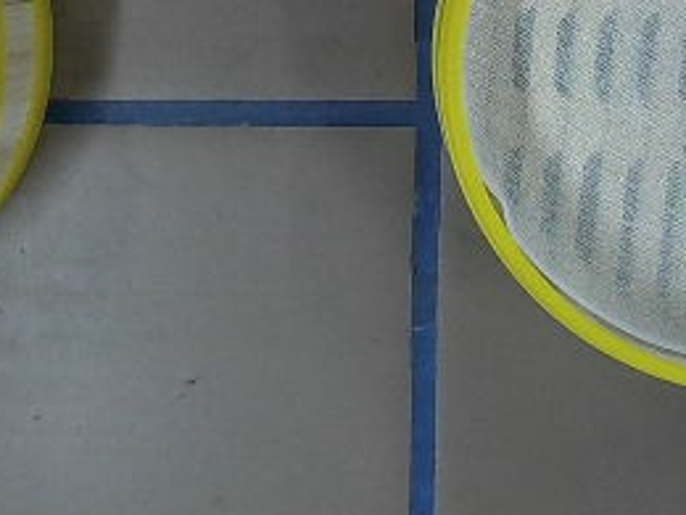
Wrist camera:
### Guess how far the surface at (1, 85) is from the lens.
41.5 cm

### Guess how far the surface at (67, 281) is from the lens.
49.0 cm

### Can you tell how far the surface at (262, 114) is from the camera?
46.8 cm

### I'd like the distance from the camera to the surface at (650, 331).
43.9 cm

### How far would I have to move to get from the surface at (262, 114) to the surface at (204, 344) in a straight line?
9.6 cm

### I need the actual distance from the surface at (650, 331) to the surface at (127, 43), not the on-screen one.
22.1 cm

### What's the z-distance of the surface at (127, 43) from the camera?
46.5 cm

